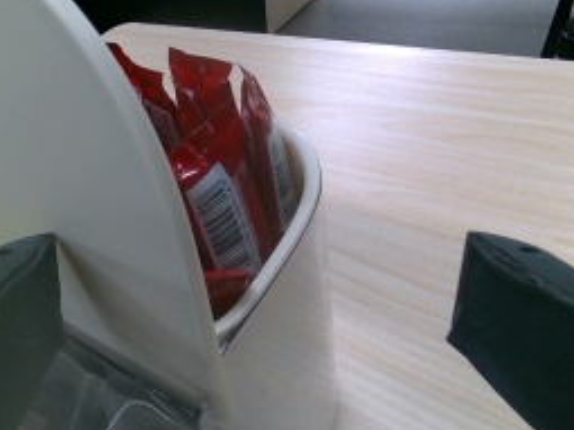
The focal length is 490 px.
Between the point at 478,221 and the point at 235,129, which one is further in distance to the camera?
the point at 478,221

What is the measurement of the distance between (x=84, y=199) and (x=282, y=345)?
64mm

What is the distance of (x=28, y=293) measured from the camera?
7.2cm

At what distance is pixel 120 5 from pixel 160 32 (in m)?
0.564

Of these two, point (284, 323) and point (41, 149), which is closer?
point (41, 149)

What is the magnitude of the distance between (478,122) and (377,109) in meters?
0.069

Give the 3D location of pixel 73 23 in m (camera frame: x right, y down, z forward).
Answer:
(-0.028, -0.025, 0.061)

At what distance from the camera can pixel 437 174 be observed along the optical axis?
32.0cm

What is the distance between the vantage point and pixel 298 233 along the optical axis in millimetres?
113

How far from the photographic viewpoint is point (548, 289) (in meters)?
0.078

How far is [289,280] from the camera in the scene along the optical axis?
0.372ft

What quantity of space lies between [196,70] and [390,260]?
17.7 cm

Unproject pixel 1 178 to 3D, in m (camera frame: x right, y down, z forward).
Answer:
(-0.057, -0.007, 0.091)

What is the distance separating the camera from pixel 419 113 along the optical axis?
0.369 meters

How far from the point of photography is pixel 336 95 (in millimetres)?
402

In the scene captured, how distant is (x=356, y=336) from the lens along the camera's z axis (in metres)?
0.246

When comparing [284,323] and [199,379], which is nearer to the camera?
[199,379]
